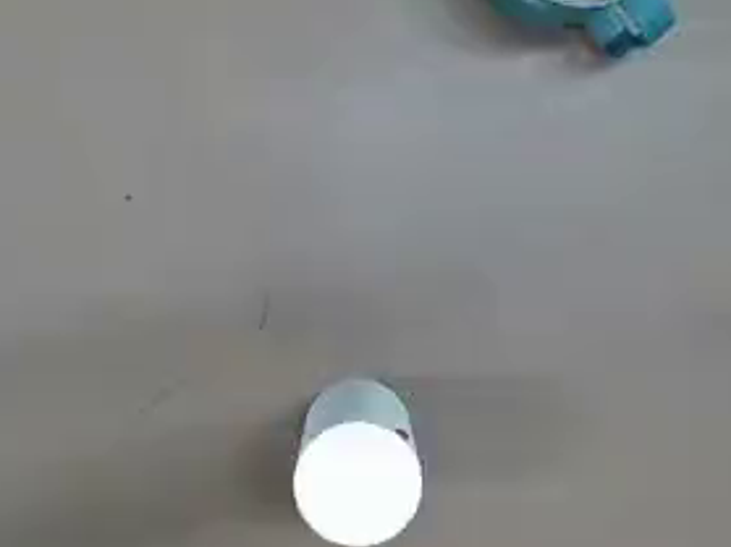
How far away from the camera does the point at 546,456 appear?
1.859ft

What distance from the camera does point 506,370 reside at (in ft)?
1.848

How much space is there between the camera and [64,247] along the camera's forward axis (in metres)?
0.558

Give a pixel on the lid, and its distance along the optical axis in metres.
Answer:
[355, 464], 0.437 metres

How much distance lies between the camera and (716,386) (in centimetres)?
56.4

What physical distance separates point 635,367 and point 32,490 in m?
0.345

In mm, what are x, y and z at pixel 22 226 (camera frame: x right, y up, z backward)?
(-189, 26, -557)

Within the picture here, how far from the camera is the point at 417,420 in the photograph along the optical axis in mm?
565

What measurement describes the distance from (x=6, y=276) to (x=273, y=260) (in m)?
0.148

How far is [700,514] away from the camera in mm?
569

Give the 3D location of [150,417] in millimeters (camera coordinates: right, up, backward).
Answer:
(-120, -81, -565)

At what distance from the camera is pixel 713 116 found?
0.554 m

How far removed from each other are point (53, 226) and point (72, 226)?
0.033 ft

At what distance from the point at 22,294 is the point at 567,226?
11.92 inches

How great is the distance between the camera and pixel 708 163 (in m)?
0.556
